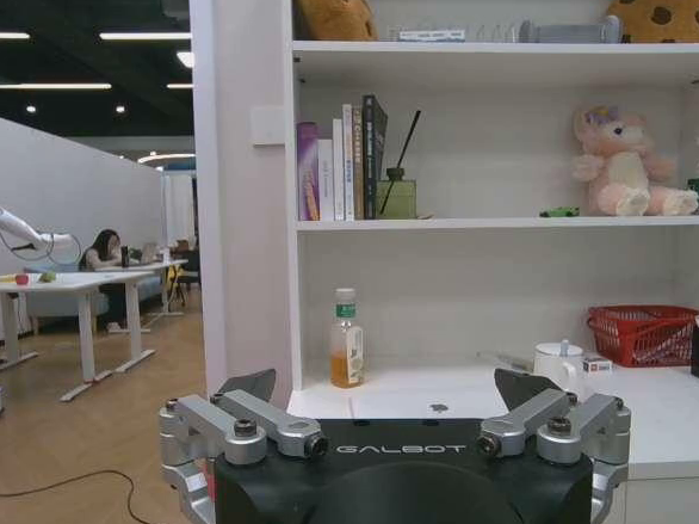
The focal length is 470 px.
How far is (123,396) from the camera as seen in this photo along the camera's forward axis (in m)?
3.086

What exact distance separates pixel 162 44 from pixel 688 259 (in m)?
6.596

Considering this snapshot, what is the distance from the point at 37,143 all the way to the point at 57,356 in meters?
2.277

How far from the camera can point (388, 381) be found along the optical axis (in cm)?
99.8

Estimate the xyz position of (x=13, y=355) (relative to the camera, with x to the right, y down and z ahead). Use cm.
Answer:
(-268.7, 74.7, 379.2)

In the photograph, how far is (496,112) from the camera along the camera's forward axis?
1156 mm

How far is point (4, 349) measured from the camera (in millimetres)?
4283

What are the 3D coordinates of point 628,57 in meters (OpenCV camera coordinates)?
(0.574, -0.421, 0.953)

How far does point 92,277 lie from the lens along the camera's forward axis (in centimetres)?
366.7

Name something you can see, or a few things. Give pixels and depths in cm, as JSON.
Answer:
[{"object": "bottle", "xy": [347, 339], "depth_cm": 94.8}]

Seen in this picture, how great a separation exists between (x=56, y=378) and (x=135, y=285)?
0.893 meters

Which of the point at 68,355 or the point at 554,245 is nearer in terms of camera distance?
the point at 554,245

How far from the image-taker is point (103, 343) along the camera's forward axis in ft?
14.836

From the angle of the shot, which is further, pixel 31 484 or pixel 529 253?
pixel 31 484

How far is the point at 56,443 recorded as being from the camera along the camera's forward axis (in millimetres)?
2425

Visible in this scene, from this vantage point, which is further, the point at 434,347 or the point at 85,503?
the point at 85,503

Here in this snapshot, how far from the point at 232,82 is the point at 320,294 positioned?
1.826 ft

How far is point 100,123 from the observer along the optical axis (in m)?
6.399
